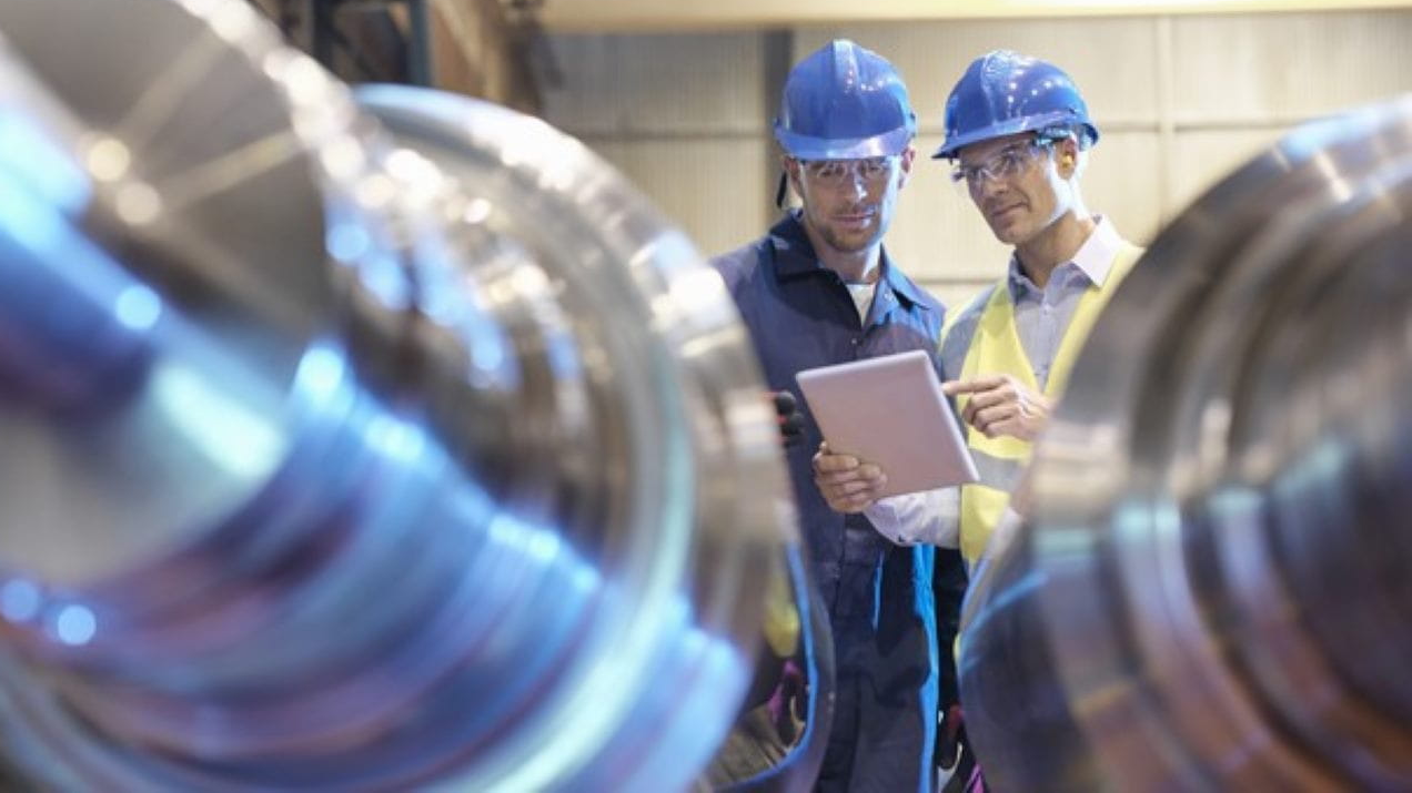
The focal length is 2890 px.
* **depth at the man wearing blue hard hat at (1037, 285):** 4.60 m.
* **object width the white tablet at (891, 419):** 0.16 m.
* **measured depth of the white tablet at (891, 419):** 4.02 m.
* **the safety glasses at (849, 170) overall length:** 0.15 m.
